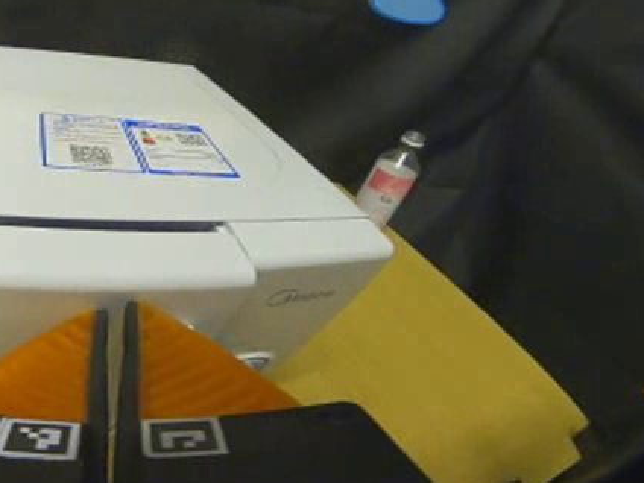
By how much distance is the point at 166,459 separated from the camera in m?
0.08

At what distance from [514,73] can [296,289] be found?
0.68 meters

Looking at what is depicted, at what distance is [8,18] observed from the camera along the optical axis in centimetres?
35.7

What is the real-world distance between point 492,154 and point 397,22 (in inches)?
15.23

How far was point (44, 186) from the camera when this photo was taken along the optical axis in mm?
164

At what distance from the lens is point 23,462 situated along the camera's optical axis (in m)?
0.07

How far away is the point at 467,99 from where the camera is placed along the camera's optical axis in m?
0.74

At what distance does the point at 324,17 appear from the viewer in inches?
21.38

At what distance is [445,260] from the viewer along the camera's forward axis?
105.1 centimetres

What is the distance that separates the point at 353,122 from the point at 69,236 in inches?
22.60

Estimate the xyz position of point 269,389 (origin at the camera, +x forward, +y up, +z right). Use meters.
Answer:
(0.117, -0.042, -0.010)

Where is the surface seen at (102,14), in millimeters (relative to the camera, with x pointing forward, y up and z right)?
(412, 268, -216)

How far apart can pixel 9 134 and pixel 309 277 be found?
0.509ft

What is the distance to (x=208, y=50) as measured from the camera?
1.670 ft

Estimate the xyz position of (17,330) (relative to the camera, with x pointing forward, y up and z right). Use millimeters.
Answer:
(144, -41, -101)

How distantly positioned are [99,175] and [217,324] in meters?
0.09

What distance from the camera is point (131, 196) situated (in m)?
0.18
